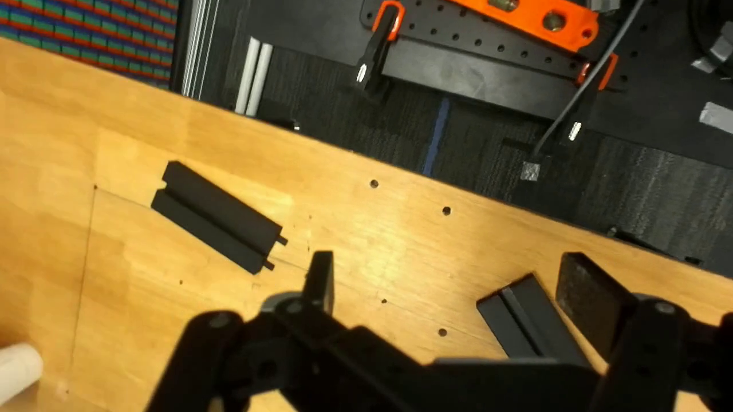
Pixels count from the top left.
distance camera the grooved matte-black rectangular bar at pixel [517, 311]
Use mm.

399 mm

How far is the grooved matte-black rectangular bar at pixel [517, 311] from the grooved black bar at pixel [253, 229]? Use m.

0.29 m

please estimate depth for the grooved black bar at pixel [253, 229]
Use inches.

19 in

